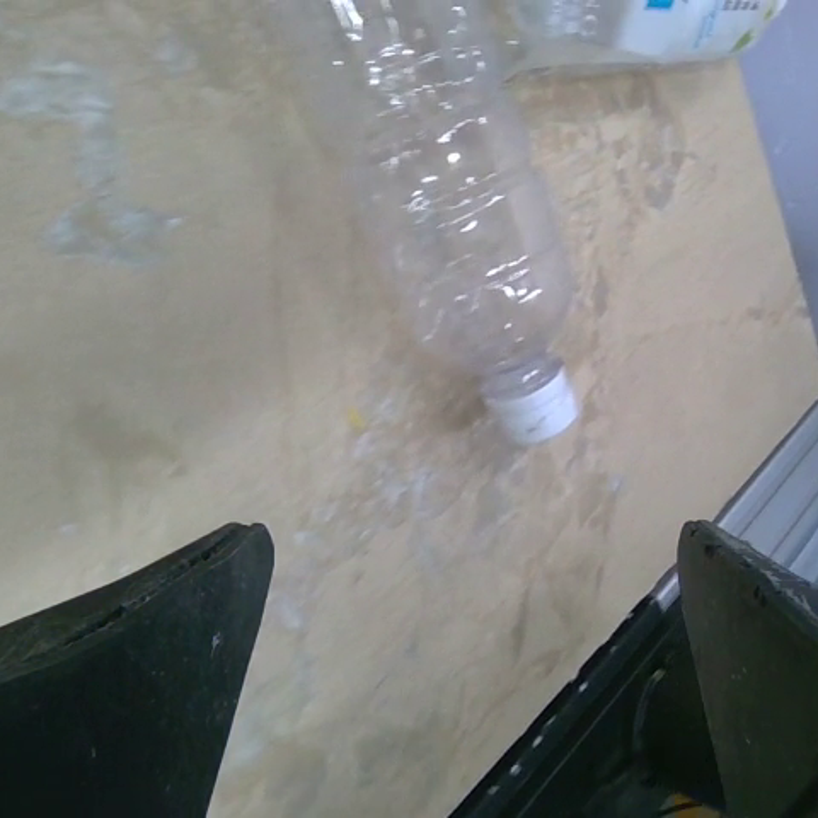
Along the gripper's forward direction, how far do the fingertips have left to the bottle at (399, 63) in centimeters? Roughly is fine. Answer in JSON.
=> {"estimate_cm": 15}
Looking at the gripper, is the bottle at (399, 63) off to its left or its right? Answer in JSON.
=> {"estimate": "left"}
